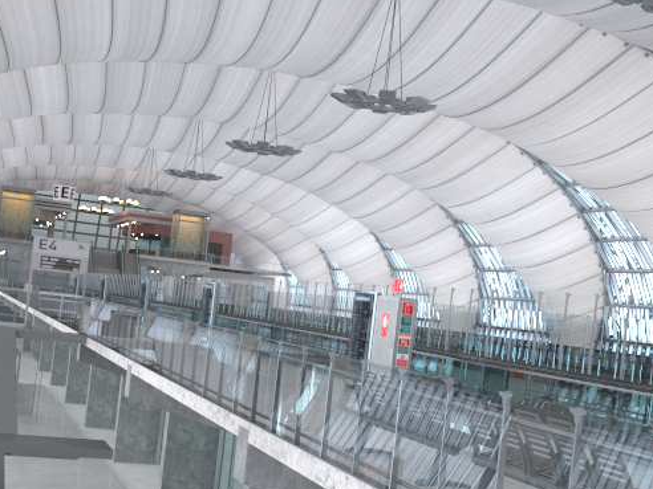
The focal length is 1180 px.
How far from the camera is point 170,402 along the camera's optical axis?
2415 centimetres

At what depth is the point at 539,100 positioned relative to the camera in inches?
2045

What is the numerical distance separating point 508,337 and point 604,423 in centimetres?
1516

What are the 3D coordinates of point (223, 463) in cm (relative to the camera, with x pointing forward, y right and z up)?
(3388, -297, -635)

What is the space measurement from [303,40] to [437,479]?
1637 inches

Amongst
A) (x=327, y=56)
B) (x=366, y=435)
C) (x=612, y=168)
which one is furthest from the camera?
(x=612, y=168)

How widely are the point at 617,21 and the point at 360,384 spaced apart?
98.7 ft

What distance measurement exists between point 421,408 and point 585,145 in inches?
1844

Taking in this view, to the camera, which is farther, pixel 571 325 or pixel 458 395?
pixel 571 325

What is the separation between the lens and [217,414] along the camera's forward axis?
636 inches

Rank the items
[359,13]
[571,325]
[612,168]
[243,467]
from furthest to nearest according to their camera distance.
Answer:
[612,168] > [359,13] > [571,325] > [243,467]

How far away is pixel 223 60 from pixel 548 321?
33.9m

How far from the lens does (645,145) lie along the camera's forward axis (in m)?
53.0

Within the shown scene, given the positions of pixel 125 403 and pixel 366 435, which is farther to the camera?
pixel 125 403

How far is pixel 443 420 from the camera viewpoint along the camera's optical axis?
8.85m

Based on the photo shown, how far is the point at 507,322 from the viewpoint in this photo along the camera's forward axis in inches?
861

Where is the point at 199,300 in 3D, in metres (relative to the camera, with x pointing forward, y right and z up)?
(49.29, -5.29, -2.35)

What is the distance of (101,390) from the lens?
175 ft

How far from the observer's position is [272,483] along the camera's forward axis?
14458mm

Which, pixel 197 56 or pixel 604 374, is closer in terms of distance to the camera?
pixel 604 374

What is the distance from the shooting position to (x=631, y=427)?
6433mm

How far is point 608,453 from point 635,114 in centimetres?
4699

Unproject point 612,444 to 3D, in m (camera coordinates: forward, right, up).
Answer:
(6.59, 1.62, -1.14)
